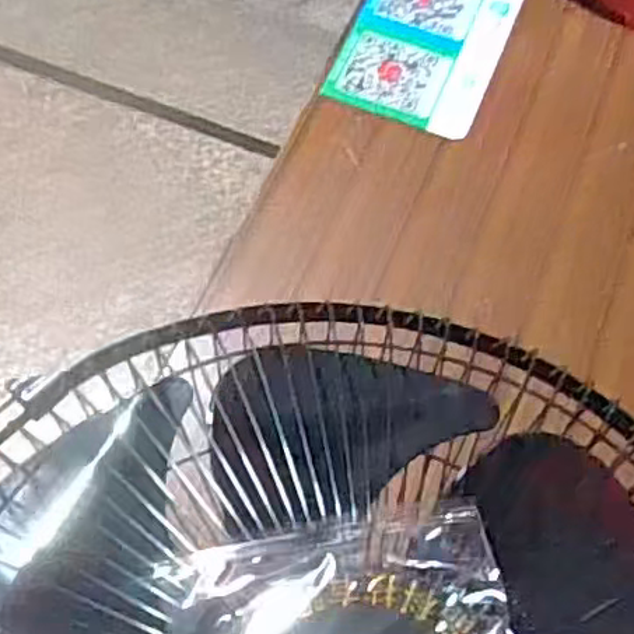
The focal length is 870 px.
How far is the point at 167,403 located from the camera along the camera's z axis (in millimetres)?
335

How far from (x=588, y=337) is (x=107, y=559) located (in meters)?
0.395

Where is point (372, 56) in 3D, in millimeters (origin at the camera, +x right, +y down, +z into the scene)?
(43, -205, 704)

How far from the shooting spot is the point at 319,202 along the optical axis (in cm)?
63.6

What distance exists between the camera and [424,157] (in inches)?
26.29

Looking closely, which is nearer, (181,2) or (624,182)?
(624,182)

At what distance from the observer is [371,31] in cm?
71.7

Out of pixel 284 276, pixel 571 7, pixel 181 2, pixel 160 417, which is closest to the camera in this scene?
pixel 160 417

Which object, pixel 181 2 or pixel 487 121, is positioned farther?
pixel 181 2

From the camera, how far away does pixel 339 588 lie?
0.249m

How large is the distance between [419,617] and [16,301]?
1237mm

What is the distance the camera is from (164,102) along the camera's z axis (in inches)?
61.28

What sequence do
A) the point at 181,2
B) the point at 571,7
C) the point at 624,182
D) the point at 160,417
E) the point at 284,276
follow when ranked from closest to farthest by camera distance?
the point at 160,417 < the point at 284,276 < the point at 624,182 < the point at 571,7 < the point at 181,2

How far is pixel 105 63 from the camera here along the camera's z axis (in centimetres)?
158.9

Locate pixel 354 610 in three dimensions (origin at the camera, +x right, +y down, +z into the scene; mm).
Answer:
(11, 85, 246)

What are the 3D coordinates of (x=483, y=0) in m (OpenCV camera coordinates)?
(0.135, -0.258, 0.736)

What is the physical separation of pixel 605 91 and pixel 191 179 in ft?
2.953

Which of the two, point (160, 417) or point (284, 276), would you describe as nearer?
point (160, 417)

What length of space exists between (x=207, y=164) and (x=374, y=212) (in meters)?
0.907

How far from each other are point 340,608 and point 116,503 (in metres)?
0.108

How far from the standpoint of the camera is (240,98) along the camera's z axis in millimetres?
1545

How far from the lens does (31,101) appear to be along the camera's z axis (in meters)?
1.533

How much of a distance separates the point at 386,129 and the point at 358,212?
7.7cm
